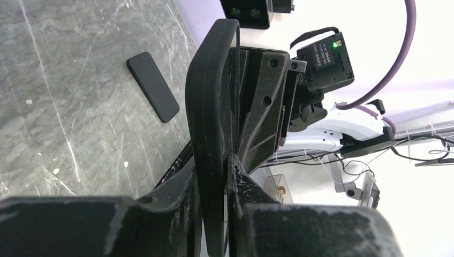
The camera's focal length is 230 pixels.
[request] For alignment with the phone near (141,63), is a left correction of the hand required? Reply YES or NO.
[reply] YES
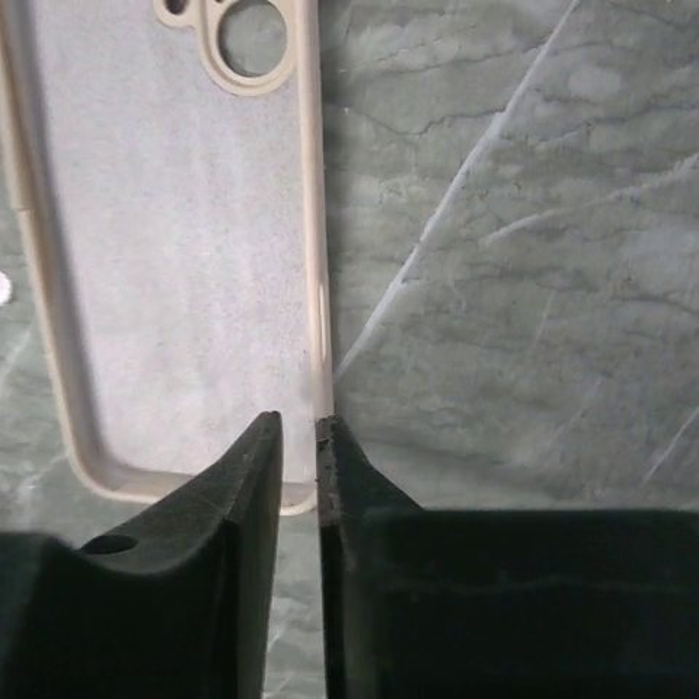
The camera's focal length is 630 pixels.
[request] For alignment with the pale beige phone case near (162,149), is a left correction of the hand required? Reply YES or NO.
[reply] YES
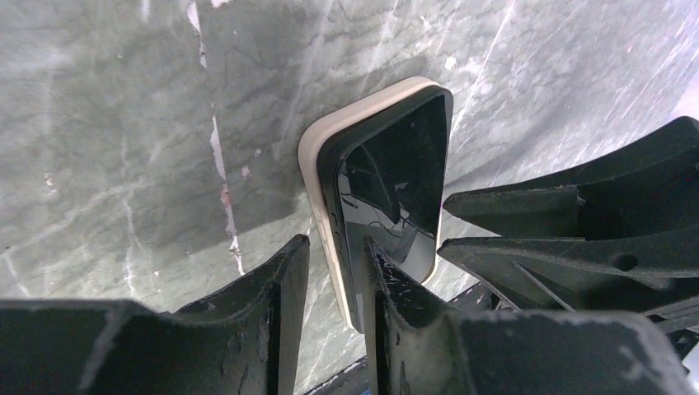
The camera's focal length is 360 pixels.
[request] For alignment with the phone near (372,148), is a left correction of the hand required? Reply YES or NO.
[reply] NO
